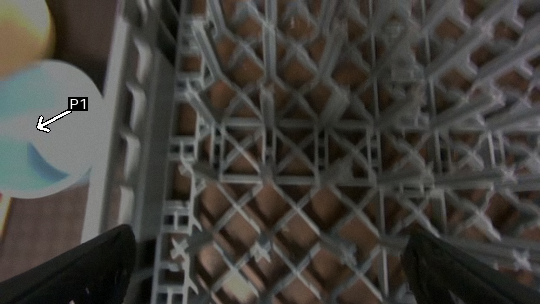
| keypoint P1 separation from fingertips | 29.8 centimeters. |
